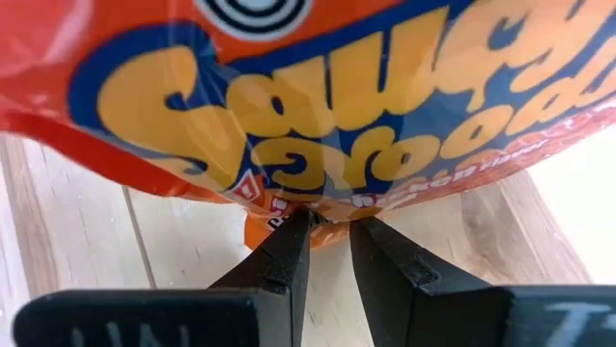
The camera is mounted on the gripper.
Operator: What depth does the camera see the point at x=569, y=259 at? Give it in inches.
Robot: Roughly 4.3 inches.
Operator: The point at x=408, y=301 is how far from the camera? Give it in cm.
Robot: Roughly 6.4 centimetres.
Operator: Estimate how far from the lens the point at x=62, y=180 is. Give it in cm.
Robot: Roughly 12.1 centimetres.
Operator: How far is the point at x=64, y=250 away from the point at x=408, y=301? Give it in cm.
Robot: Roughly 12.3 centimetres.
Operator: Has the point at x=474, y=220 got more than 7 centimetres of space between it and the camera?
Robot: Yes.
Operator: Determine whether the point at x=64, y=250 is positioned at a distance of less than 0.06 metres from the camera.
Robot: No.
